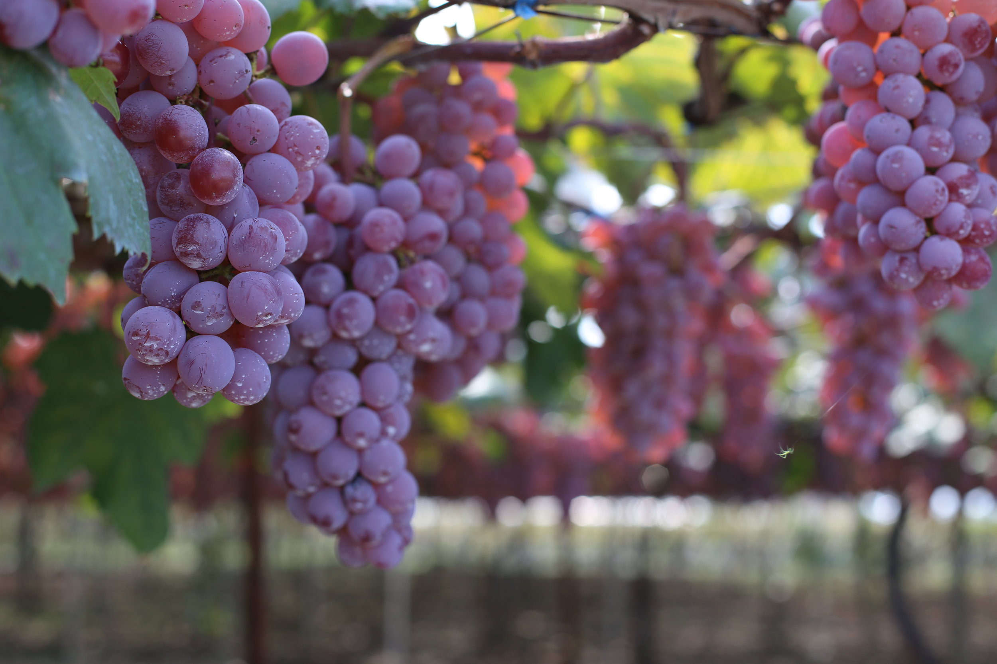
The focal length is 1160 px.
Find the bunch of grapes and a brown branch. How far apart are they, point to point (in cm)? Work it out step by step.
Bunch of grapes: pixel (394, 315), depth ≈ 49.6 cm
Brown branch: pixel (519, 49), depth ≈ 51.9 cm
Offset across the image ≈ 13.1 cm
Depth offset = 51.9 − 49.6 = 2.3 cm
Straight-line distance = √(offset across the image² + depth offset²) = √(13.1² + 2.3²) = 13.3 cm
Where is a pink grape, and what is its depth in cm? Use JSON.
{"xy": [154, 335], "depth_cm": 37.8}
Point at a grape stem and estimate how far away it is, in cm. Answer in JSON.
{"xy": [351, 93], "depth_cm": 51.1}
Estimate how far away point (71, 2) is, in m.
0.359
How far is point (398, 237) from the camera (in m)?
0.506
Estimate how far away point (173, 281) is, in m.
0.391
